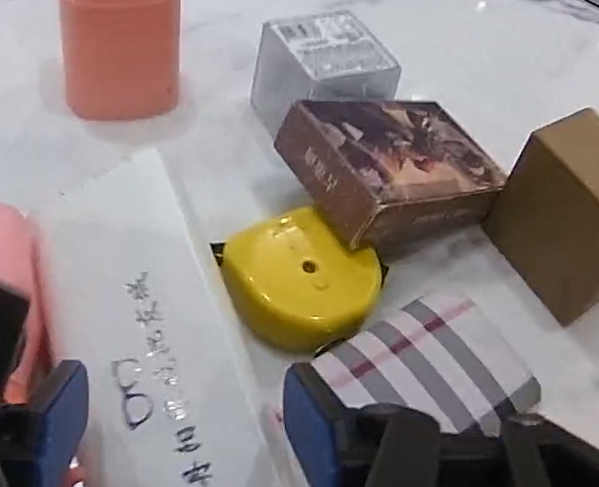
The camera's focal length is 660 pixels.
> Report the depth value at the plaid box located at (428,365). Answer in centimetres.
I'd say 21.3 cm.
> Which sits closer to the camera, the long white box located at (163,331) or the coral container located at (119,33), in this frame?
The long white box, by the look of it.
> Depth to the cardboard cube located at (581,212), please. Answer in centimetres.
That's 23.3 cm.
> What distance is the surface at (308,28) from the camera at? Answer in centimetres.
Close to 28.2 cm.
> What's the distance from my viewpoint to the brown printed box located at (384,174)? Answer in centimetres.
About 23.4 cm.
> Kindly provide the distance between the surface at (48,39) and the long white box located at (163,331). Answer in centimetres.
Roughly 22.4 cm.
